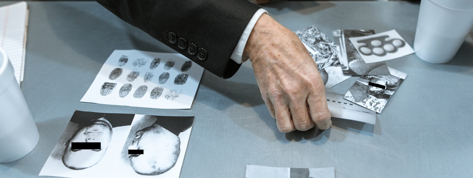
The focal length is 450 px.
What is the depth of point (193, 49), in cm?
61.8
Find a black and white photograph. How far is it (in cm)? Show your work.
Pixel: (375, 90)
Edge pixels: (349, 101), (406, 76)
Apparent span = √((406 − 349)² + (101 − 76)²) = 62 px
Real span ≈ 9.1 cm
Distance from the camera = focal length × real span / apparent span = 450 × 9.1 / 62 = 66.0 cm
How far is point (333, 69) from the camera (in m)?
0.699
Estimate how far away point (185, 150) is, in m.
0.590
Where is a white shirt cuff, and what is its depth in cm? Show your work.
Pixel: (245, 36)
Edge pixels: (234, 60), (261, 8)
Apparent span = √((261 − 234)² + (60 − 8)²) = 59 px
Real span ≈ 7.7 cm
Distance from the camera = focal length × real span / apparent span = 450 × 7.7 / 59 = 58.7 cm
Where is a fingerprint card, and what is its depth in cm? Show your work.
Pixel: (145, 80)
Edge pixels: (92, 82), (199, 78)
Apparent span = √((199 − 92)² + (82 − 78)²) = 107 px
Real span ≈ 16.5 cm
Distance from the camera = focal length × real span / apparent span = 450 × 16.5 / 107 = 69.4 cm
